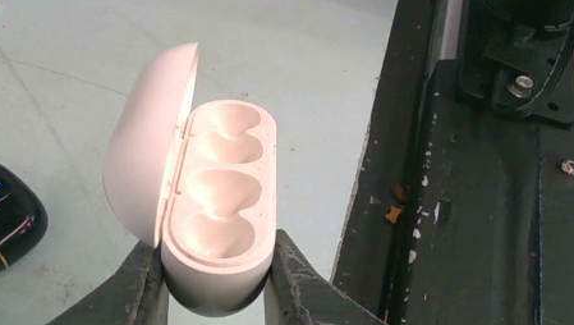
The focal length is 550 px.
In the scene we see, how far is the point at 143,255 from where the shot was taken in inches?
4.50

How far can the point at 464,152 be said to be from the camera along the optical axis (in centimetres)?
31.3

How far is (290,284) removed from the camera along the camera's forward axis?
102 mm

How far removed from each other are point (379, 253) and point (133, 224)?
189 mm

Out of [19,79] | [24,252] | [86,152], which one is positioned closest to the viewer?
[24,252]

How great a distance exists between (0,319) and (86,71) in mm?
148

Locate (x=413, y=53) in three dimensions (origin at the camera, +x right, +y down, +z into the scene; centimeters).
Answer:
(8.2, -7.2, 37.2)

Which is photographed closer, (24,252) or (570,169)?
(24,252)

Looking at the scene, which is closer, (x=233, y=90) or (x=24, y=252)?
(x=24, y=252)

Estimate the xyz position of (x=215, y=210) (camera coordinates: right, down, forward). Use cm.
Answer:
(-1.6, 1.1, 12.3)

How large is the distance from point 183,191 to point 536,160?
0.829 feet

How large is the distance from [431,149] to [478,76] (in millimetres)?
64

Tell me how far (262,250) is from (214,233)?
12 millimetres

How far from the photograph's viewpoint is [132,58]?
0.318m

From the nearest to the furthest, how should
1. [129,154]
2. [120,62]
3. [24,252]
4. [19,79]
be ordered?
[129,154] → [24,252] → [19,79] → [120,62]

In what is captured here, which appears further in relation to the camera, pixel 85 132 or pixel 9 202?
pixel 85 132

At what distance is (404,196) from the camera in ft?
0.988

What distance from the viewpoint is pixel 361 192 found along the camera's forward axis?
0.295 m

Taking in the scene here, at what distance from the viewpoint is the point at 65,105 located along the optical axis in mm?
288

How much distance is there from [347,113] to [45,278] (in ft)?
0.604

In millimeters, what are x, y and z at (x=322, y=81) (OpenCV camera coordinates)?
(20, -48, 334)

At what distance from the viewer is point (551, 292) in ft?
0.876

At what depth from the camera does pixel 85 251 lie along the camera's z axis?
0.792 feet
